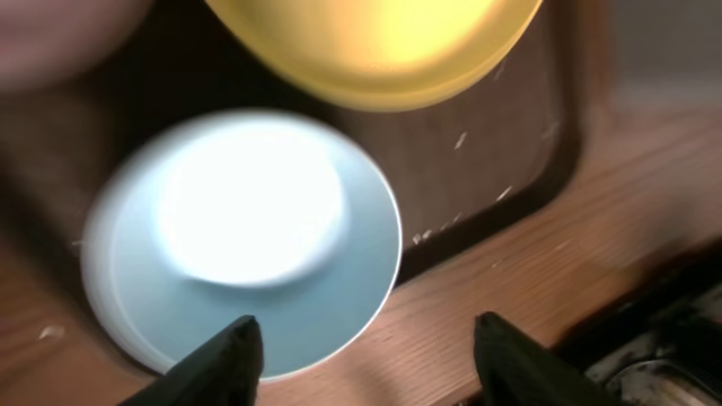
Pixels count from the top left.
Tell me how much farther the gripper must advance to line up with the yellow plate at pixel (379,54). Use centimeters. 12.4 centimeters
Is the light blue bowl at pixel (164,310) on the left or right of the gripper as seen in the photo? left
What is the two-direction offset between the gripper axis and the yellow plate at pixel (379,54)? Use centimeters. right by 0.8 centimeters, then up by 5.9 centimeters
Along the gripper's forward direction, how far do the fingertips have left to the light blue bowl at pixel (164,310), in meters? 0.053 meters
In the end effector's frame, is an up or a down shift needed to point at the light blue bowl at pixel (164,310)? down
